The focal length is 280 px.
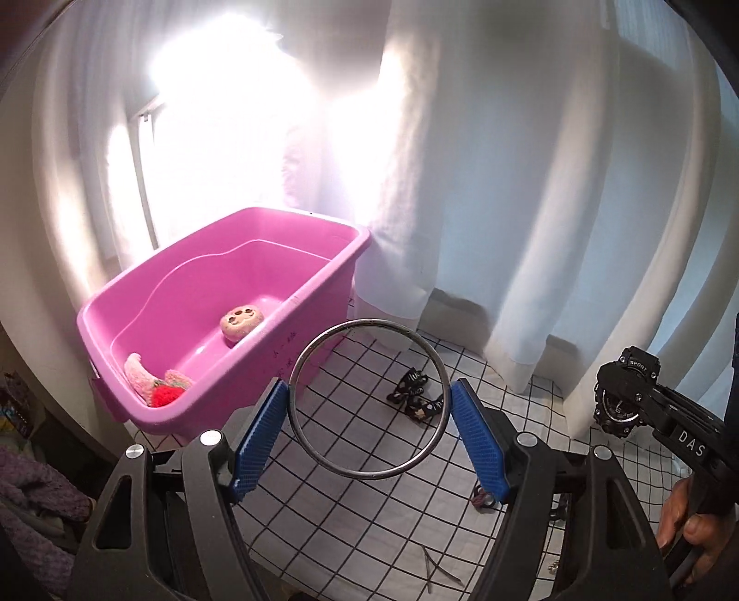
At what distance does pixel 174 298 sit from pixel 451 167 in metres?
0.417

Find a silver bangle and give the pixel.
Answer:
[369, 398]

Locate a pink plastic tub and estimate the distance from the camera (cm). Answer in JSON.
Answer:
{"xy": [221, 319], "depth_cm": 42.9}

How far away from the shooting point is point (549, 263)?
282 millimetres

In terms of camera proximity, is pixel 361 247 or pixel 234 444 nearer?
pixel 234 444

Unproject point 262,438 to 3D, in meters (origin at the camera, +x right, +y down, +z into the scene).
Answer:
(-0.036, 0.044, 0.084)

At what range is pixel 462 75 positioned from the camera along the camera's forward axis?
0.216m

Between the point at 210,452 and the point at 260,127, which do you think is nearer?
the point at 210,452

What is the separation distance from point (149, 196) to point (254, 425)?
579 mm

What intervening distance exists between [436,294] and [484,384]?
0.553ft

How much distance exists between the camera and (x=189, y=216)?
0.515 meters

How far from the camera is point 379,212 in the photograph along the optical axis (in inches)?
13.83

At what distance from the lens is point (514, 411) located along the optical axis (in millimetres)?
380

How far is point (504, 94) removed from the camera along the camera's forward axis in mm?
255

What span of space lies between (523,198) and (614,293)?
0.199 metres

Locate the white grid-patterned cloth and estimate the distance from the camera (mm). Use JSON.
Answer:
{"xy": [369, 531], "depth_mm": 246}

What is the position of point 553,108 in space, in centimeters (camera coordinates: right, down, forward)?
(21.6, -23.7, 21.8)

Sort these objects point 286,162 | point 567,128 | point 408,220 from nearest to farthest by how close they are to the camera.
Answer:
1. point 567,128
2. point 408,220
3. point 286,162

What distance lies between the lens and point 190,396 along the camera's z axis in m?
0.161

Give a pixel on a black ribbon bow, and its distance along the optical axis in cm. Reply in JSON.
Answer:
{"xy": [410, 393], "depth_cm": 37.1}

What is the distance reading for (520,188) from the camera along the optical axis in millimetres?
313
